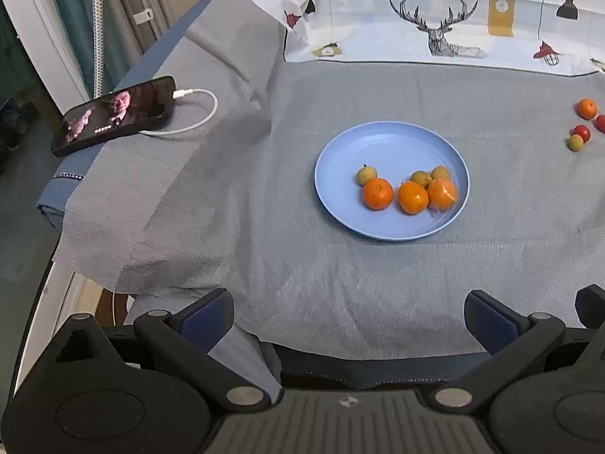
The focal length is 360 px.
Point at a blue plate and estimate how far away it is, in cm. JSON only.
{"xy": [343, 155], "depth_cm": 48.0}
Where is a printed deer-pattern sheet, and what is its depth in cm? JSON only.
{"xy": [457, 17], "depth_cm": 67.9}
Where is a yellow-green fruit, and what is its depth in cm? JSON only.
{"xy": [575, 142], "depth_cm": 48.1}
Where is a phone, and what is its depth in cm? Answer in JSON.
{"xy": [116, 115], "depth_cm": 31.5}
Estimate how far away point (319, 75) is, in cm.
61.8
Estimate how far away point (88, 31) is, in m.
0.652
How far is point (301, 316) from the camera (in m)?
0.366
